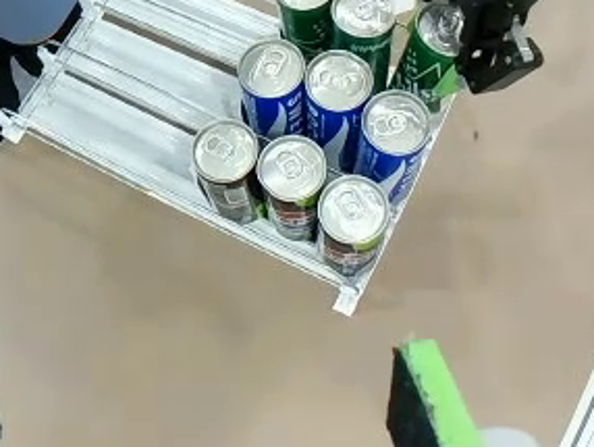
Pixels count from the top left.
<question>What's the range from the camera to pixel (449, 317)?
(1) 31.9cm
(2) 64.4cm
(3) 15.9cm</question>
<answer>(2)</answer>
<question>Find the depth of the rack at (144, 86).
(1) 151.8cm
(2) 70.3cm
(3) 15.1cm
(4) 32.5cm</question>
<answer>(2)</answer>
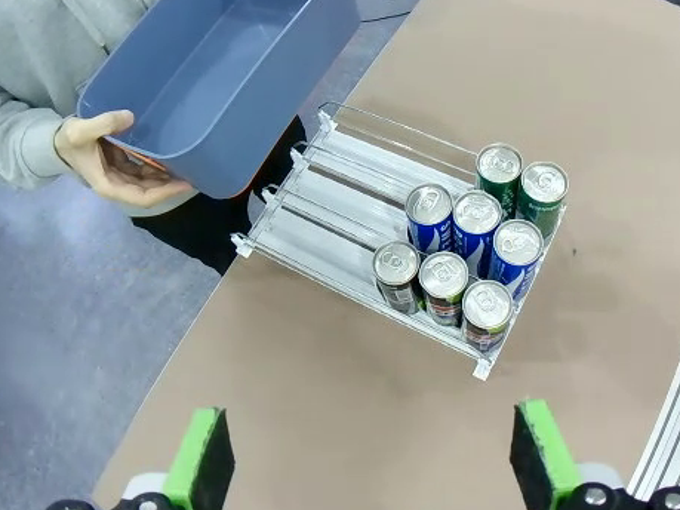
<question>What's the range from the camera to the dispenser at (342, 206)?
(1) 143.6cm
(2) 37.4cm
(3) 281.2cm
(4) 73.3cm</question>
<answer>(4)</answer>
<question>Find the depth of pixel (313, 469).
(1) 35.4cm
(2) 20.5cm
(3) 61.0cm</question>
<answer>(3)</answer>
